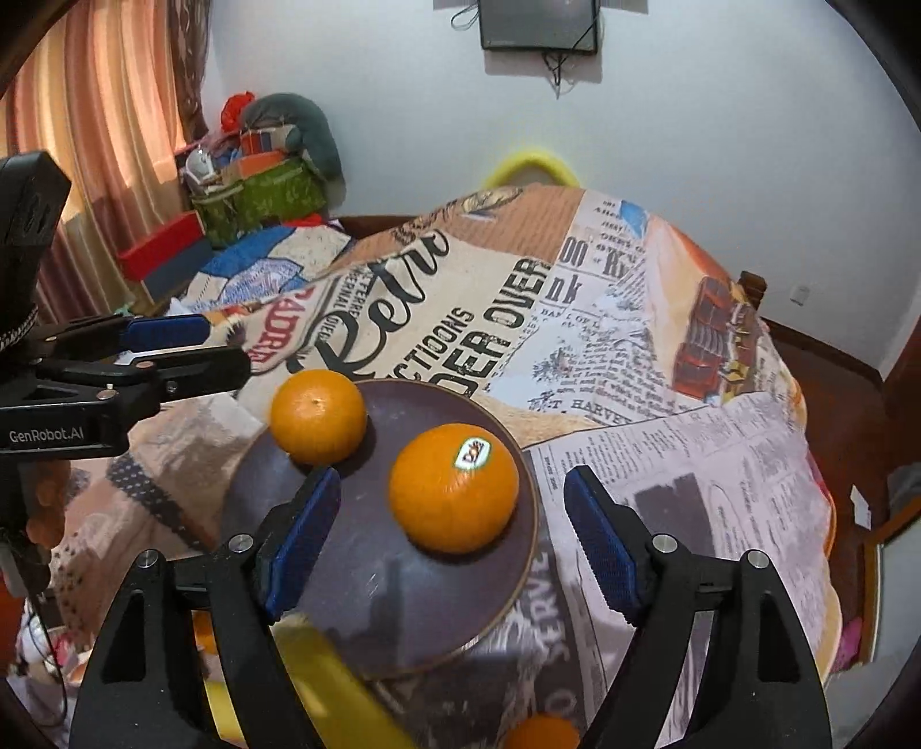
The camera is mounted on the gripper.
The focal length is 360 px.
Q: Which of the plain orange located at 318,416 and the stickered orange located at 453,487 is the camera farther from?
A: the plain orange
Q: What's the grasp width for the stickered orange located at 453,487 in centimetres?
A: 6.4 cm
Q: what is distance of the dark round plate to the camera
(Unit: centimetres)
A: 15.9 cm
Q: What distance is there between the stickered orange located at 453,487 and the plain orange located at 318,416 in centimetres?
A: 9.3 cm
